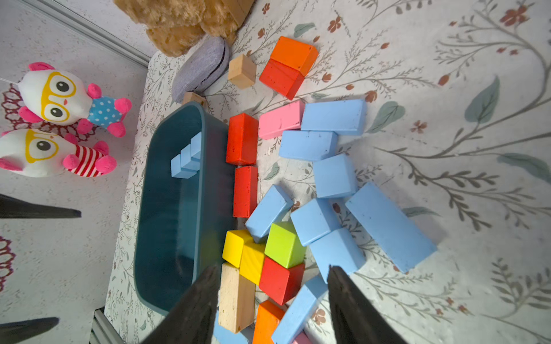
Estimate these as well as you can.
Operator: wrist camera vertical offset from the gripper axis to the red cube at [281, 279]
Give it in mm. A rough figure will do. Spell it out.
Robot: Seventy-seven millimetres down
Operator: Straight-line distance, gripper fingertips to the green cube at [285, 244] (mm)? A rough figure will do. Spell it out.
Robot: Eighty-nine millimetres
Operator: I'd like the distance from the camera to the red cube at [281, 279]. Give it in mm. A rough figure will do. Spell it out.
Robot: One hundred seventy-eight millimetres
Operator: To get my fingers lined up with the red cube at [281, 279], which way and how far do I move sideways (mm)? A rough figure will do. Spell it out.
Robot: Six millimetres to the right
